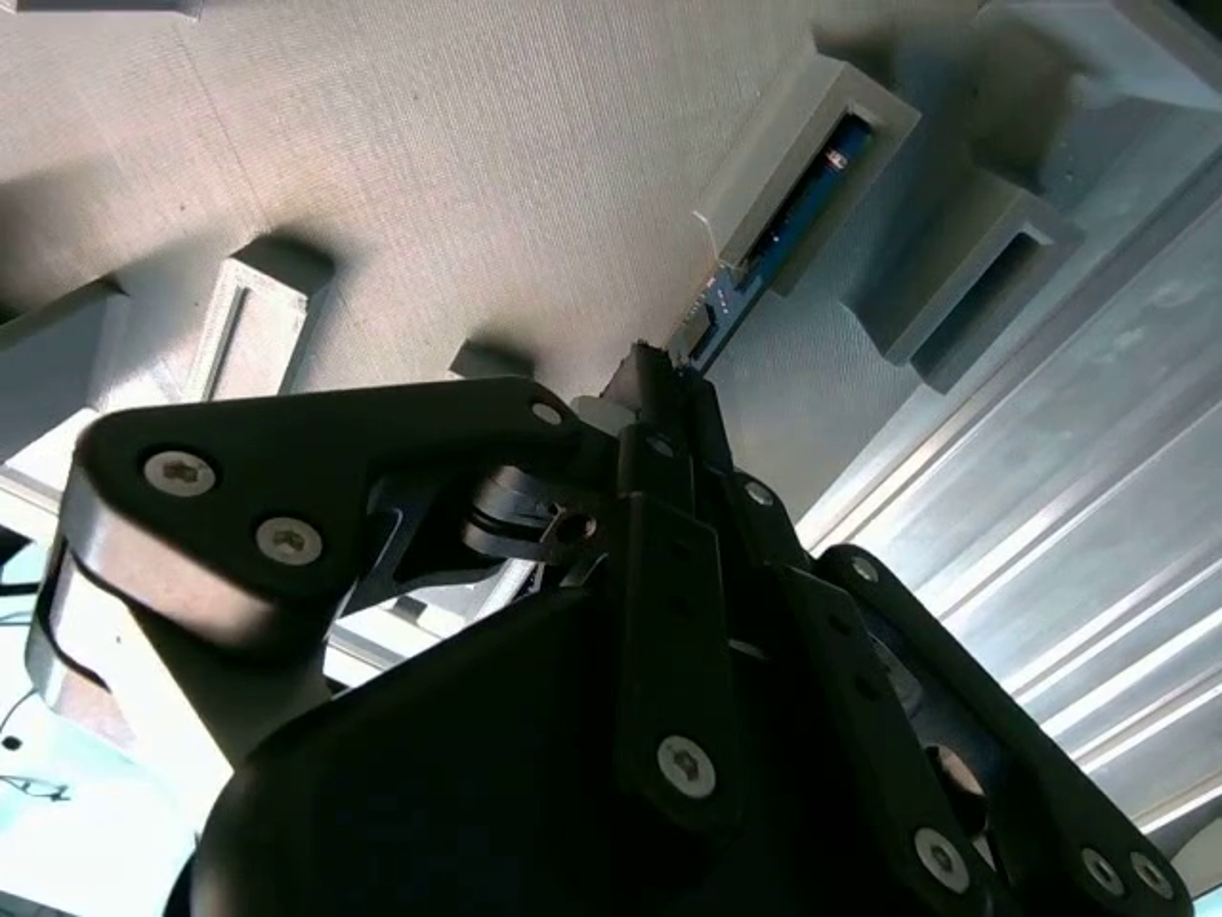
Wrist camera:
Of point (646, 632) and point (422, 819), point (422, 819) is higher.
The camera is 15 cm above the table.
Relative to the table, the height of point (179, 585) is 10 cm.
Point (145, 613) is 10 cm above the table.
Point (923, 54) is 0 cm above the table.
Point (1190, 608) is 0 cm above the table.
